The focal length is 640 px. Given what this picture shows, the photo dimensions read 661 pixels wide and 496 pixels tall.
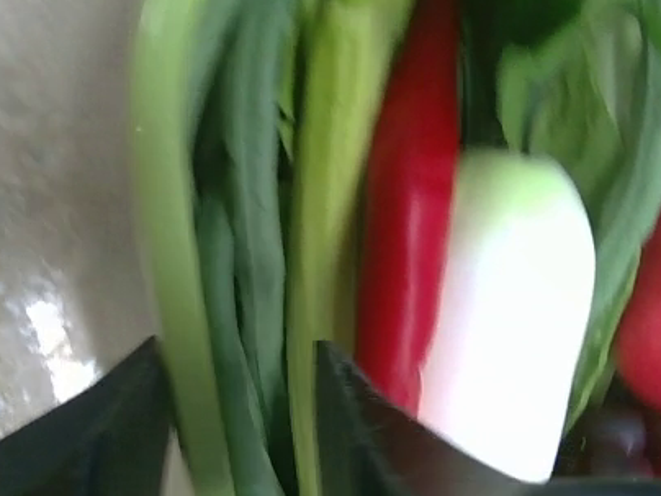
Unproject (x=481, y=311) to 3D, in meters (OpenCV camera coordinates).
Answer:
(0.038, 0.016, 0.164)

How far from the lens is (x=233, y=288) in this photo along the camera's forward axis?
0.504 feet

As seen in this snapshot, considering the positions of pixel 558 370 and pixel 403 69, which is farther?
pixel 558 370

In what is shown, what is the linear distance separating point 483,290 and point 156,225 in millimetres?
87

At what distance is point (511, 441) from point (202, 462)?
9.5 centimetres

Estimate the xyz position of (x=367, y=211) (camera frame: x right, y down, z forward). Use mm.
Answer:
(9, -9, 157)

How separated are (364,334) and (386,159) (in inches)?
1.71

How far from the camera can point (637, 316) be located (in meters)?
0.21

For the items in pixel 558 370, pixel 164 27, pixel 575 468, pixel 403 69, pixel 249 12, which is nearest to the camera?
pixel 164 27

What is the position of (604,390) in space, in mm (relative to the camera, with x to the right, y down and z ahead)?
(98, 51, 236)

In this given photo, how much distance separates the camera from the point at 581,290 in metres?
0.18

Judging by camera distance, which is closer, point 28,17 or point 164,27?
point 164,27

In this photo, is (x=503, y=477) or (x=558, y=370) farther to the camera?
(x=558, y=370)

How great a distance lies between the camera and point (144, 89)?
4.01 inches

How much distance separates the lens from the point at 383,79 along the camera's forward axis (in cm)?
15.1

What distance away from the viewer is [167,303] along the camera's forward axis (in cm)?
11.5

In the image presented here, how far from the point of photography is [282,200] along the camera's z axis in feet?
0.52

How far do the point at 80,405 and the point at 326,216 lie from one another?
0.08m

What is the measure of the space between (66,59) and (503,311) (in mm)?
133

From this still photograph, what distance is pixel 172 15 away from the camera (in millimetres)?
100

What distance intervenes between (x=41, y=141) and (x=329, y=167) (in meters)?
0.08

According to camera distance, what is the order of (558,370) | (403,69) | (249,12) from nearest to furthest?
1. (249,12)
2. (403,69)
3. (558,370)

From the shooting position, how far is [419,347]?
0.528 ft
